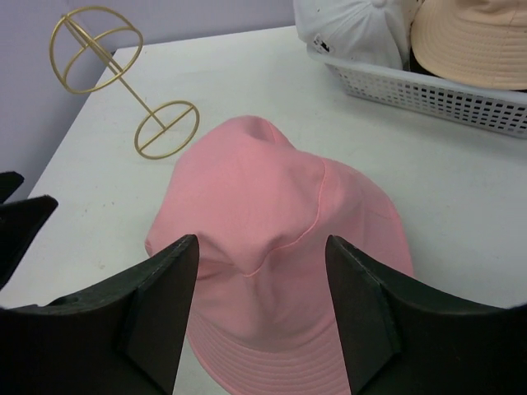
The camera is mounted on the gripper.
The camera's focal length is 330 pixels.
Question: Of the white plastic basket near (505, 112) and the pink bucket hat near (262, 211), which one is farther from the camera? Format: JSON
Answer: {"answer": "white plastic basket"}

